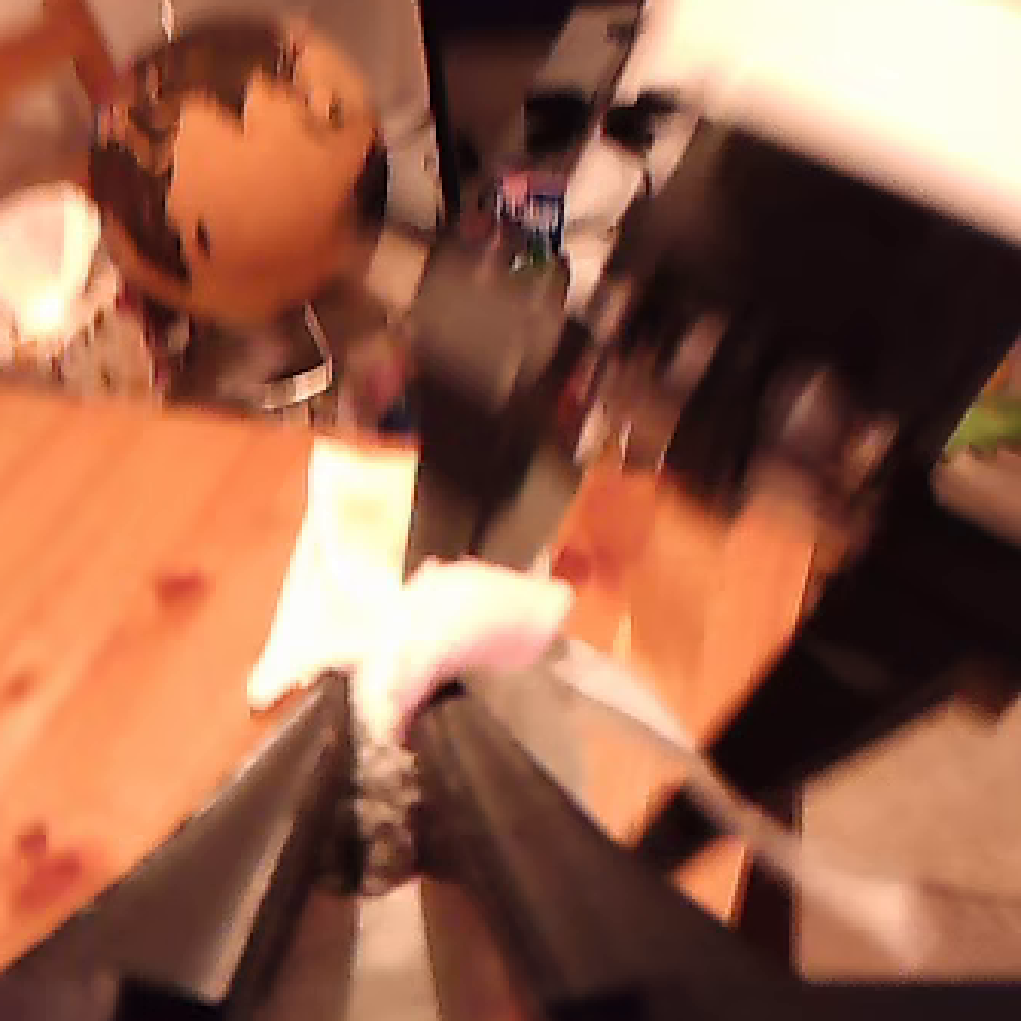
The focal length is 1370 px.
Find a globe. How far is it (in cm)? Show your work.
Location: (236, 153)
Edges: (239, 19), (239, 321)
Apparent span = 321 - 19 = 302 px
Physical span ≈ 23.6 cm
Distance = focal length * physical span / apparent span = 1370 * 23.6 / 302 = 107.1 cm
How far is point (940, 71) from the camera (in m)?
0.157
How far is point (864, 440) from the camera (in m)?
0.214
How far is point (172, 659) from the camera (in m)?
0.770
